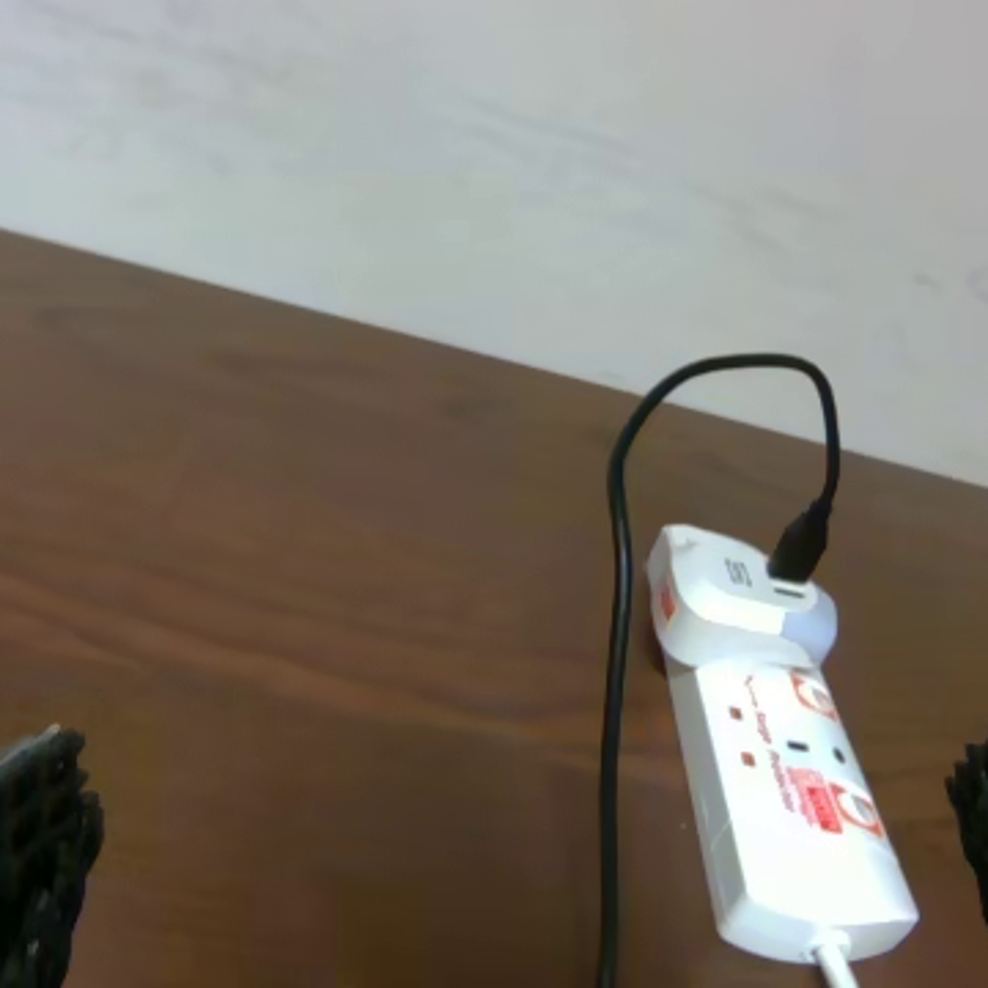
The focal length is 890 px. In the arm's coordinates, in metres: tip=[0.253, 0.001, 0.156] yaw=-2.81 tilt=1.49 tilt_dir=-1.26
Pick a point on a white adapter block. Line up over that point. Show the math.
White adapter block: at (808, 890)
Where the gripper would land: below the image
Offset right in the image ≈ 0.131 m
Offset up in the image ≈ 0.114 m
Image right, in the arm's axes = (cos(yaw), sin(yaw)) = (cos(-2.81), sin(-2.81)) = (-0.946, -0.326)
Image up, in the arm's axes = (-sin(yaw), cos(yaw)) = (0.326, -0.946)
Move = offset right × image right + offset up × image up = 0.131 × (-0.946, -0.326) + 0.114 × (0.326, -0.946) = (-0.087, -0.151) m
Goal = tip + move = (0.253, 0.001) + (-0.087, -0.151) = (0.166, -0.150) m
Distance to move = √((-0.087)² + (-0.151)²) = 0.174 m
Lined up before moving (within 0.02 m)? 0.174 ≥ 0.02, so no
